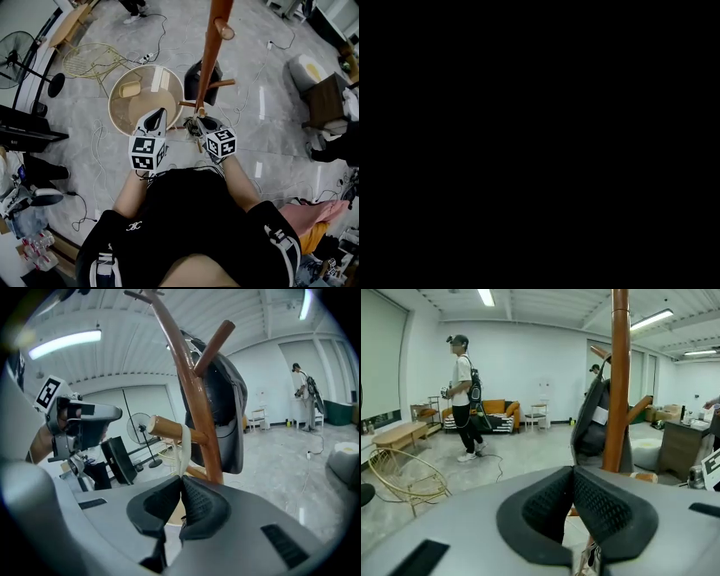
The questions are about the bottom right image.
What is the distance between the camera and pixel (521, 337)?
3922 millimeters
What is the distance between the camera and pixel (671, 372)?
4357 millimeters
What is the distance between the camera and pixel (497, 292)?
2345 millimeters
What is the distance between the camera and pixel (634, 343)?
3862 millimeters
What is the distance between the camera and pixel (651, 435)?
3382 millimeters
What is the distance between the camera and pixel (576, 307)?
2691 millimeters
